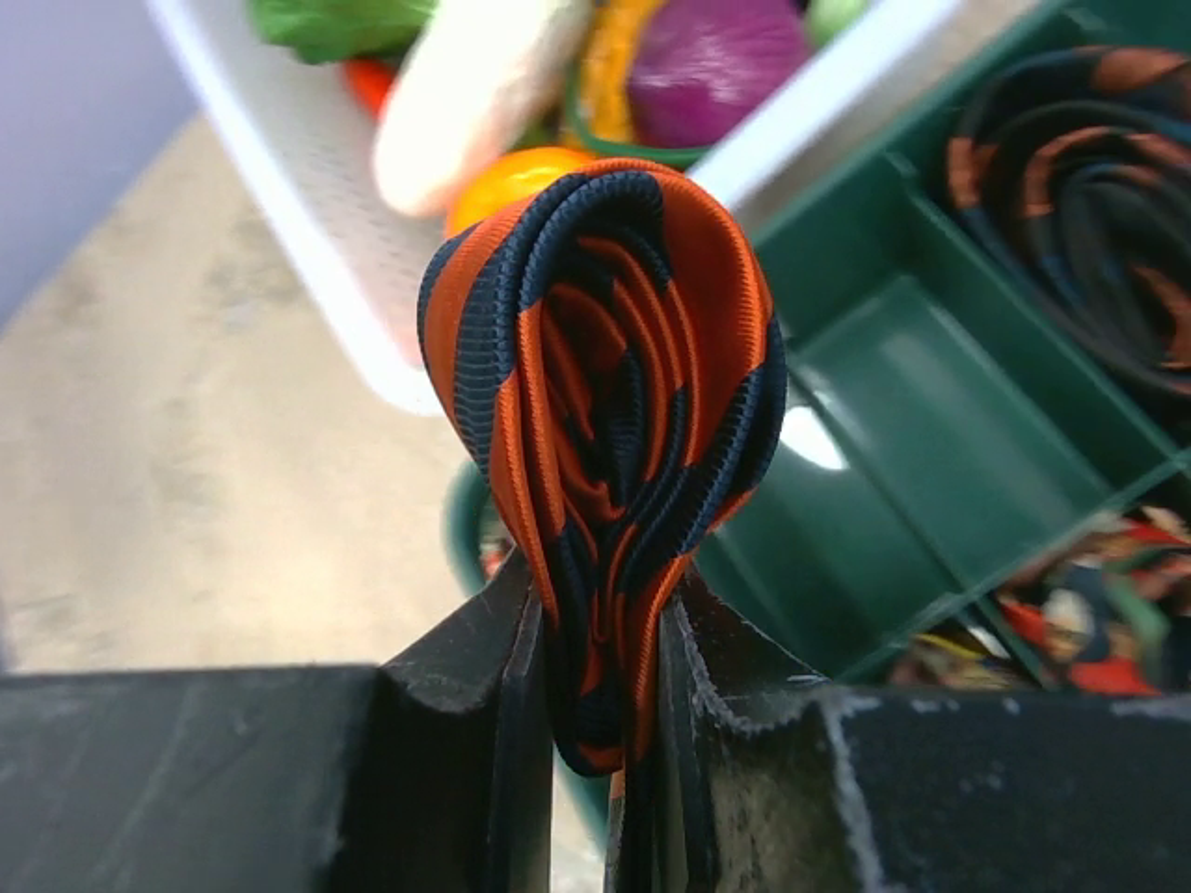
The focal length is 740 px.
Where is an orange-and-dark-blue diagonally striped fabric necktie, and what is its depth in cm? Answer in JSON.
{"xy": [602, 339], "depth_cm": 10.7}
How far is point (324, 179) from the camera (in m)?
0.314
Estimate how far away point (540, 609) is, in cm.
10.0
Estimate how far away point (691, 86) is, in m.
0.237
